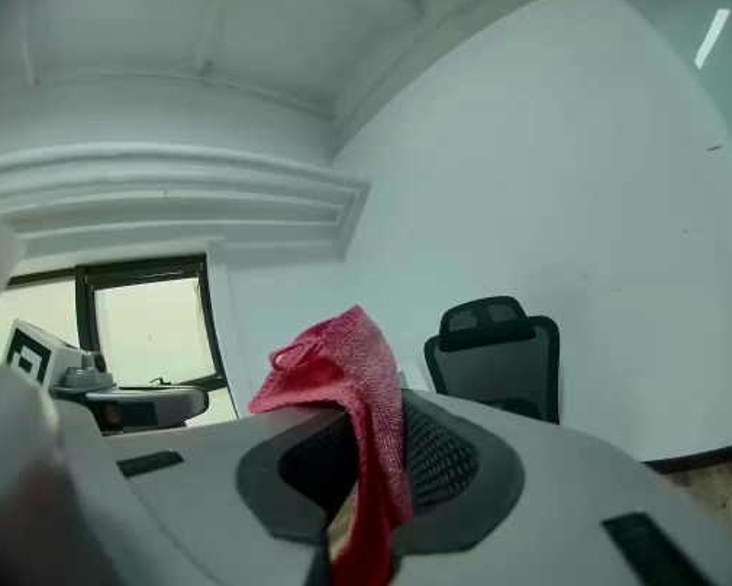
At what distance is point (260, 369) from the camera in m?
1.322

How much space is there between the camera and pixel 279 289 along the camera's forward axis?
4.984ft

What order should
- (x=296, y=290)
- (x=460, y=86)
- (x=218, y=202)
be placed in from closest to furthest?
(x=460, y=86), (x=218, y=202), (x=296, y=290)

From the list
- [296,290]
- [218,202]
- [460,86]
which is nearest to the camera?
[460,86]

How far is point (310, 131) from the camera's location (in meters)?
1.763

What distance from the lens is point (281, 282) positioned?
154.4 cm

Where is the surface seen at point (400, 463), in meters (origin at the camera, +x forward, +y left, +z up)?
(0.086, -0.014, -0.078)

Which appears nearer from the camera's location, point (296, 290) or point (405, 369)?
point (405, 369)

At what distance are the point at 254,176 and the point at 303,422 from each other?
1.428 metres

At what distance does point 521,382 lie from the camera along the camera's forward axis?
2.196 ft

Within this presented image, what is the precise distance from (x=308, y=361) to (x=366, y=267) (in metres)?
1.584

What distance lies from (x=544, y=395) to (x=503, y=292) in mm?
505

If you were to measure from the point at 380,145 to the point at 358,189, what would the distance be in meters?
0.358

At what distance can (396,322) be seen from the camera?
4.927 feet

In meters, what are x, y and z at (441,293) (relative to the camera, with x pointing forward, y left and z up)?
(1.206, -0.431, -0.006)

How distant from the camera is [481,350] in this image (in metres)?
0.778

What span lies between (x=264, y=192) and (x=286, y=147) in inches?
24.60

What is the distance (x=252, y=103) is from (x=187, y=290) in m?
1.611

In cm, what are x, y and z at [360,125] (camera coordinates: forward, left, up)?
(157.9, 7.8, 141.9)

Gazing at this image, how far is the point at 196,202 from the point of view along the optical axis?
1140mm

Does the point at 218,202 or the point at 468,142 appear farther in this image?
the point at 218,202

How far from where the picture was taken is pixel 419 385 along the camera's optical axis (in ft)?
3.208

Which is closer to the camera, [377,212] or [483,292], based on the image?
[483,292]
